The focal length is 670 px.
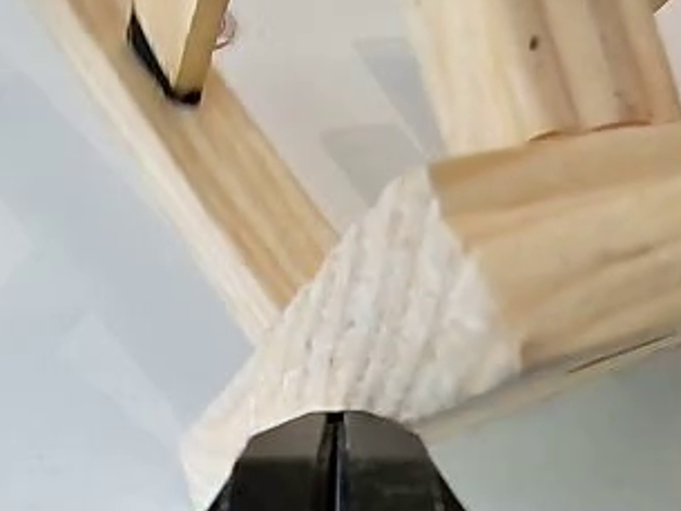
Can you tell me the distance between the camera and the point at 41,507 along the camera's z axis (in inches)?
6.19

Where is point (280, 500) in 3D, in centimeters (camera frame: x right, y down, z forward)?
(-0.6, 2.6, 6.7)

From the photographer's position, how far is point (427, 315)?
0.296 feet

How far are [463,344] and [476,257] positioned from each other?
0.01 m

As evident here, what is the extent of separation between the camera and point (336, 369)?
10.7 cm

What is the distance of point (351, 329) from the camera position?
10.3cm

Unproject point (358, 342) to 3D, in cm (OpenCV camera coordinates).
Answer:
(0.3, 1.3, 10.2)

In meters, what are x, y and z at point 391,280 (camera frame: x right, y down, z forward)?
(0.007, 0.004, 0.094)

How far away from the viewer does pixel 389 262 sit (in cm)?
9.4

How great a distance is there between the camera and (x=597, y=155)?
96 mm

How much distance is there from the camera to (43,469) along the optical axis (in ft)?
0.54

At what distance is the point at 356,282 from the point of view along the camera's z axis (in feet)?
0.33

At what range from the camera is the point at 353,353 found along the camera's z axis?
0.339ft
